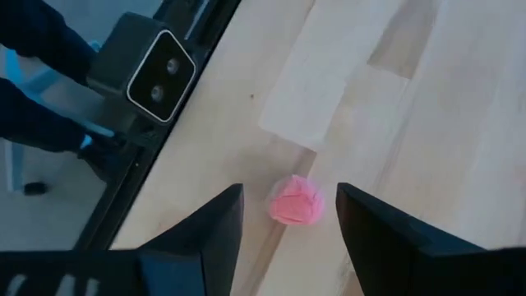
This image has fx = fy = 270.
Query: Are you pointing at the small pink toy fruit closely enough that the miss is under 3.4 cm?
Options: Yes | No
Result: Yes
Query: Along the approach vector, what's the offset from the TCP to the small pink toy fruit? Report lengths in centimeters.
Result: 3.0 cm
